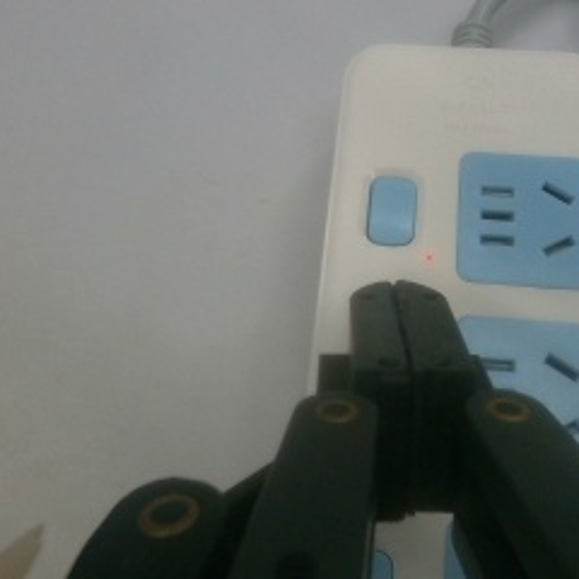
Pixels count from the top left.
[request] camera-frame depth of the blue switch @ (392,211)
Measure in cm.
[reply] Around 12.7 cm
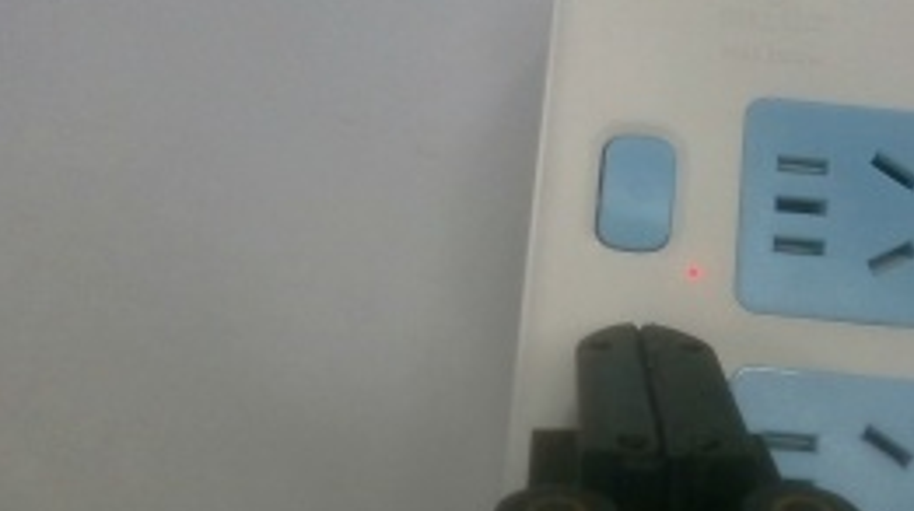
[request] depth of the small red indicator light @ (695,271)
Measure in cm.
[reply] Around 11.4 cm
